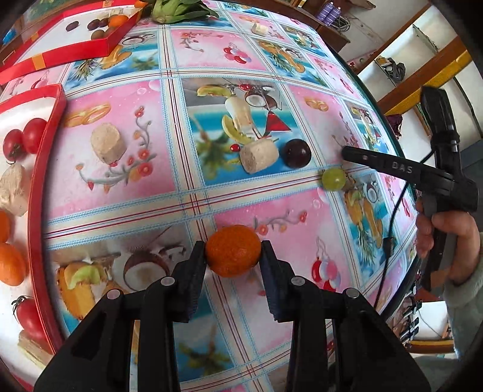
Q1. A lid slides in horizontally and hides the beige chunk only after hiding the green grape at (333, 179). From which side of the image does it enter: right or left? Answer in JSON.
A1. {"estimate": "right"}

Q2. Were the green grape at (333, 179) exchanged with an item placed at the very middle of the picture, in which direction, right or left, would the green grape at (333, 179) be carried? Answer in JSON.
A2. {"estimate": "left"}

